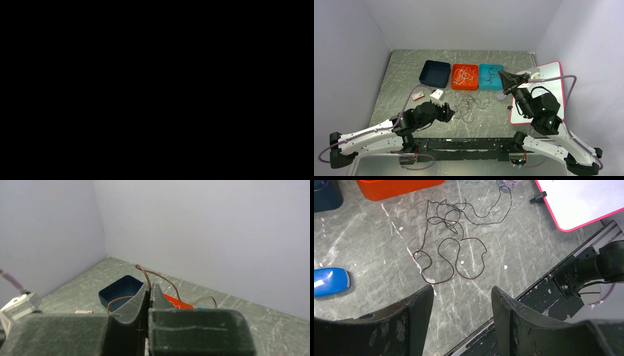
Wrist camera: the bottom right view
How far ahead of your fingertips is the whiteboard at pixel <577, 202>, counting only the way the gripper faces (meters)?
0.297

My fingers vs the whiteboard at pixel <577, 202>: how far apart, left to right (meters)?
right: 0.275

